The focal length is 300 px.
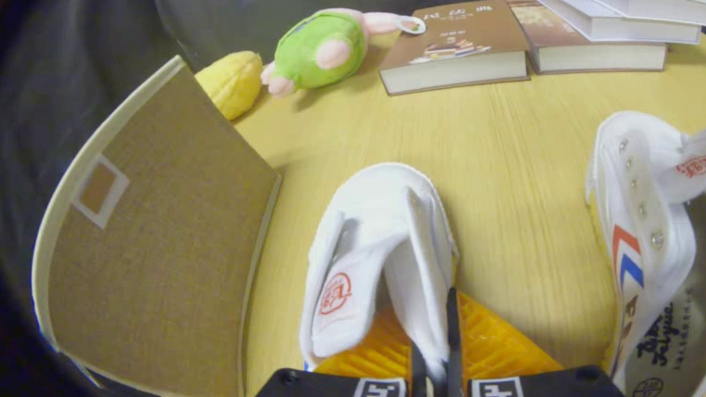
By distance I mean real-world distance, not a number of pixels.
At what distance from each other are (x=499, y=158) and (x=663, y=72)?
0.28 metres

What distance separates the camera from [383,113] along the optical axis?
1.067ft

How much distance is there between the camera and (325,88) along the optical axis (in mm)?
438

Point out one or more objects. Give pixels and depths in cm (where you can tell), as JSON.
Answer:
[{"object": "green plush toy", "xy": [324, 48], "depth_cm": 33.7}, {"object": "yellow toy", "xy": [234, 83], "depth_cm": 46.0}, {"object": "white canvas shoe", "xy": [380, 246]}, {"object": "brown book", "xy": [455, 45], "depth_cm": 29.7}, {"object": "yellow wooden table", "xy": [509, 144], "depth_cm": 22.3}]

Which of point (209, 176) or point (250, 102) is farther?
point (250, 102)

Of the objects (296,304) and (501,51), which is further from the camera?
(501,51)

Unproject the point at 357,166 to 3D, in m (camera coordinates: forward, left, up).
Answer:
(0.281, -0.004, 0.034)

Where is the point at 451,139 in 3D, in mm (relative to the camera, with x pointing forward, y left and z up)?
(255, -86, 60)

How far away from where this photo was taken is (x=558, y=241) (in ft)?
0.51

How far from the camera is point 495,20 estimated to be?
320 millimetres

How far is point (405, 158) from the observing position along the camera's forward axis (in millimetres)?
262

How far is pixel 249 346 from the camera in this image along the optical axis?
0.20 metres

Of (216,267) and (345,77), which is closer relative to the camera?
(216,267)

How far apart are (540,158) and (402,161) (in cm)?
11.7

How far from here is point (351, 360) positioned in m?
0.09

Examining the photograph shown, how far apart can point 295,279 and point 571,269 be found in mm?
190

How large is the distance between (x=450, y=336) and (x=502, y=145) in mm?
190

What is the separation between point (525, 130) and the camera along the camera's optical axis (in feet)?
0.74
